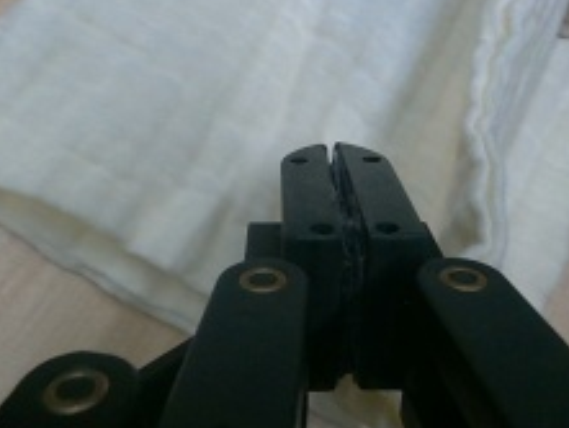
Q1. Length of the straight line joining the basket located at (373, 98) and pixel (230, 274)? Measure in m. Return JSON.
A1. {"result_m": null}

